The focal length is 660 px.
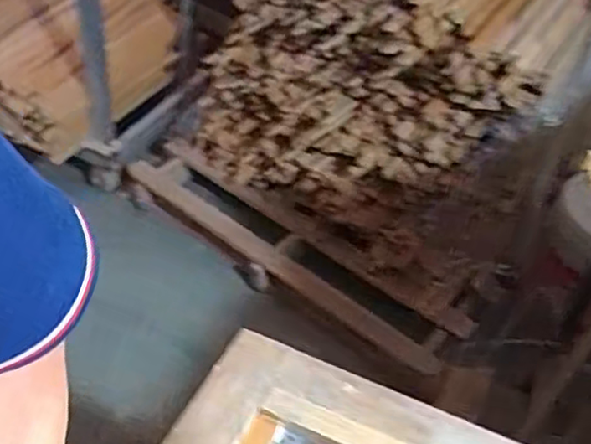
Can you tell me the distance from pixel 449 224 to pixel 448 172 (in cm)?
13.5

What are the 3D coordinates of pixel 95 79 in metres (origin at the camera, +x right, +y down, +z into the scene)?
(-0.585, -0.404, 1.987)

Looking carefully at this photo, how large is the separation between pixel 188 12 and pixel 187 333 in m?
1.12

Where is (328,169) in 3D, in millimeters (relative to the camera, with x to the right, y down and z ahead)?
(84, -130, 1787)

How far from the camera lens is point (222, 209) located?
1987 mm

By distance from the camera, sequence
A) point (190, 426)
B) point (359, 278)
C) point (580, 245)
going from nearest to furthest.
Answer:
1. point (190, 426)
2. point (580, 245)
3. point (359, 278)

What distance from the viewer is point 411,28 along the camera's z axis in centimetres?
146.2

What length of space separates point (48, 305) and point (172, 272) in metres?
1.67

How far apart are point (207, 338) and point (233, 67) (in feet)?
2.44

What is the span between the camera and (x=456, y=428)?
0.67 meters

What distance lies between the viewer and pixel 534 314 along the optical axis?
1585mm

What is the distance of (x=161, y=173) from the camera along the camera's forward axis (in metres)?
2.08

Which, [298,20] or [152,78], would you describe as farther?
[152,78]

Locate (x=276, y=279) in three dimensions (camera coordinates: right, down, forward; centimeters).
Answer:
(-5.4, 16.2, 181.5)

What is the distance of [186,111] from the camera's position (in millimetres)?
2114

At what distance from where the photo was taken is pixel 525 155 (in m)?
1.44

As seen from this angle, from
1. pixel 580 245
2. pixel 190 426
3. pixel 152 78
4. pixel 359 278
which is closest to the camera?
pixel 190 426

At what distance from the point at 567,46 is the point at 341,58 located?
490mm

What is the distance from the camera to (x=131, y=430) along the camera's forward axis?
1521 millimetres

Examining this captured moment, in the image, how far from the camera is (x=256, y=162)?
1.96m

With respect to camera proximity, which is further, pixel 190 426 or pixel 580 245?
pixel 580 245

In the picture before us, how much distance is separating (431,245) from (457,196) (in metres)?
0.17
